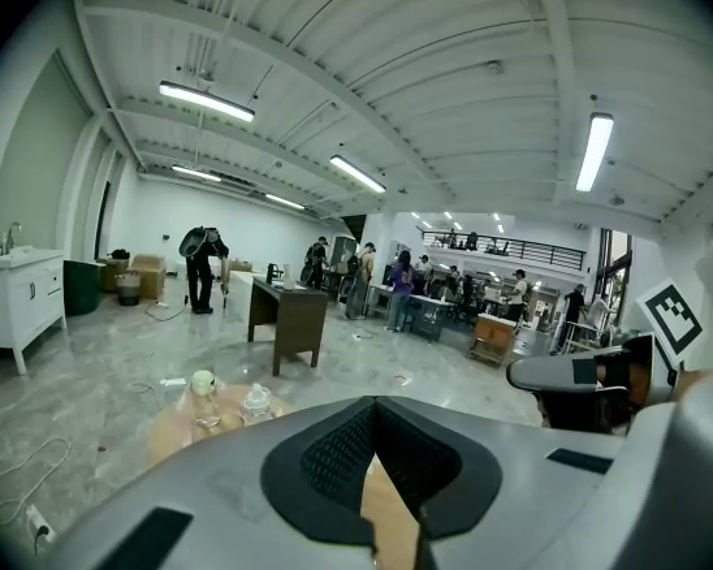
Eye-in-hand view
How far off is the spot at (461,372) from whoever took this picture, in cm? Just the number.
219.1
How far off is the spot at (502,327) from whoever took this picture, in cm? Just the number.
245.3
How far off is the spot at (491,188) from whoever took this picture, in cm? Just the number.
272.6
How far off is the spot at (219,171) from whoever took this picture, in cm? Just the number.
356.2
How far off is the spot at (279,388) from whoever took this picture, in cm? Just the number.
136.6
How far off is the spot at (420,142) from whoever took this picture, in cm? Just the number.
222.1
